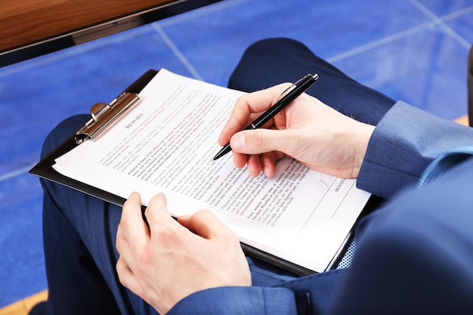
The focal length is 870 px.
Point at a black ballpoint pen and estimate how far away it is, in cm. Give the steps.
Pixel: (276, 106)
Endpoints: (214, 159), (316, 73)
Apparent span = √((316 - 214)² + (159 - 73)²) = 133 px
Real span ≈ 13.4 cm
Depth = focal length · real span / apparent span = 870 · 13.4 / 133 = 87.7 cm
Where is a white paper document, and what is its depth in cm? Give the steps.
Pixel: (217, 185)
Endpoints: (110, 128), (348, 230)
Apparent span = √((348 - 110)² + (230 - 128)²) = 259 px
Real span ≈ 25.5 cm
Depth = focal length · real span / apparent span = 870 · 25.5 / 259 = 85.7 cm
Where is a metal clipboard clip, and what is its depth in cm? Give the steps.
Pixel: (106, 116)
Endpoints: (75, 140), (135, 93)
Apparent span = √((135 - 75)² + (140 - 93)²) = 76 px
Real span ≈ 8.1 cm
Depth = focal length · real span / apparent span = 870 · 8.1 / 76 = 92.7 cm
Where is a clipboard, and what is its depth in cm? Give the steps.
Pixel: (114, 199)
Endpoints: (72, 136), (341, 257)
Apparent span = √((341 - 72)² + (257 - 136)²) = 295 px
Real span ≈ 29.9 cm
Depth = focal length · real span / apparent span = 870 · 29.9 / 295 = 88.2 cm
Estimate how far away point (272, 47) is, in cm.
108.2
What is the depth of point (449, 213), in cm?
49.5
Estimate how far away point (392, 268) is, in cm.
50.4
